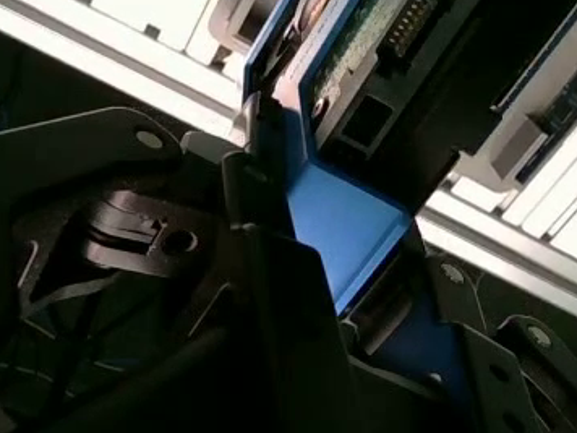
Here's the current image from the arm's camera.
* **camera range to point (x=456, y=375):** 96 mm
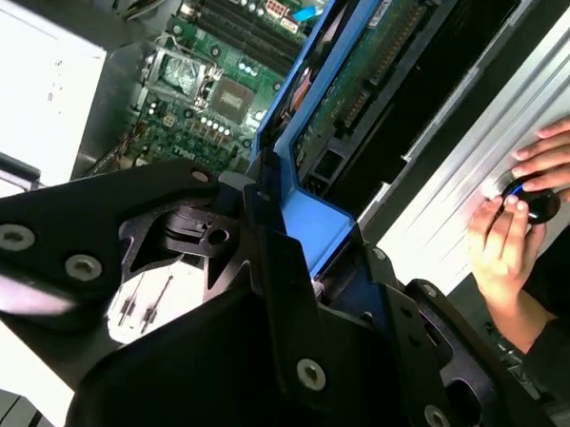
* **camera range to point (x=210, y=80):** 405 mm
